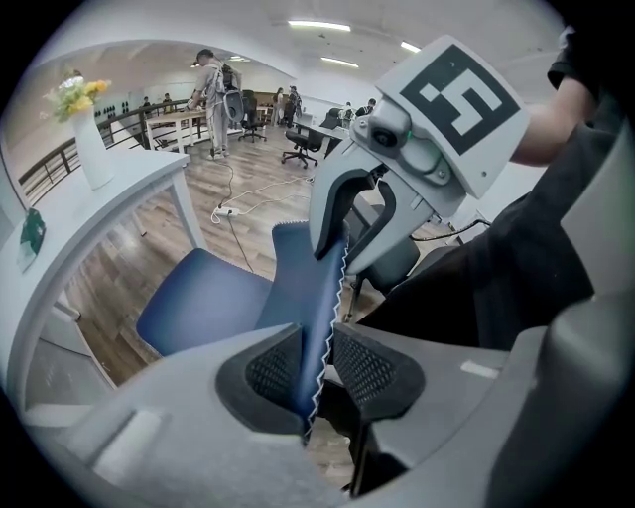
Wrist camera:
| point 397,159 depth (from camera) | 9.1 centimeters |
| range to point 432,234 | 212.4 centimeters |
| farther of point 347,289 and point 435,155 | Point 347,289 |
